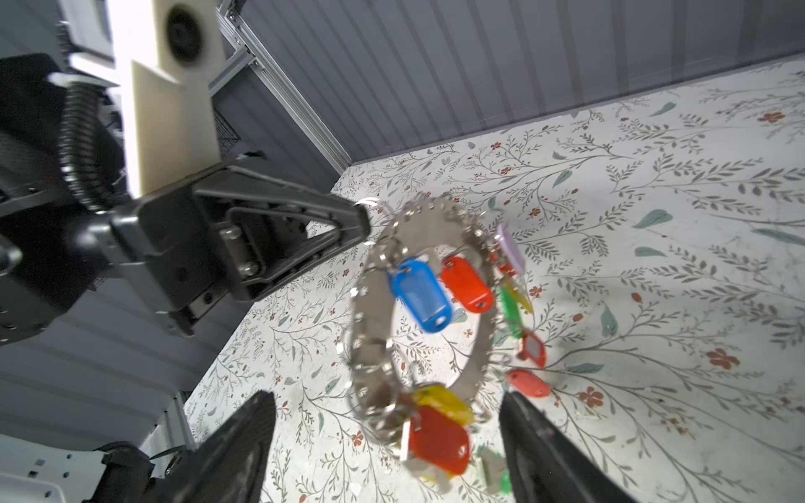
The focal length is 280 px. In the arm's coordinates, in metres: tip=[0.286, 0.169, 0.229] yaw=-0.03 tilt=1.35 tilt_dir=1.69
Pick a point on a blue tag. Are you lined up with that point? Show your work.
Blue tag: pixel (415, 287)
Where the gripper would land if lowered straight down: (458, 453)
Offset right in the picture ≈ 0.007 m (measured parallel to the ground, though from here the point appears left of the landing spot)
Offset up in the picture ≈ 0.056 m
Picture right, in the arm's axes = (cos(yaw), sin(yaw)) = (cos(-0.03), sin(-0.03)) = (1.000, -0.030)
Picture up, in the arm's axes = (-sin(yaw), cos(yaw)) = (0.030, 1.000)
Move = offset right * picture right + offset up * picture up = 0.007 * (1.000, -0.030) + 0.056 * (0.030, 1.000) = (0.009, 0.056) m
Target = tip + move = (0.286, 0.169) + (0.009, 0.056) = (0.295, 0.225) m
Distance to move = sqrt(0.009^2 + 0.056^2) = 0.057 m
Lined up (within 0.02 m)? 0.057 >= 0.02, so no
